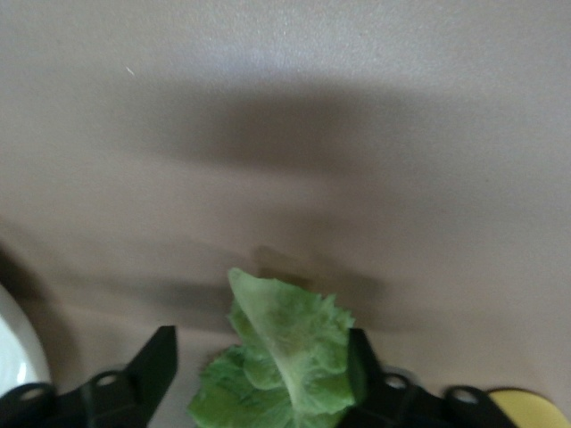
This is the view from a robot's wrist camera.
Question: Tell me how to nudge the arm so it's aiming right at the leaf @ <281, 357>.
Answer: Shift 8 millimeters to the right and 7 millimeters down.

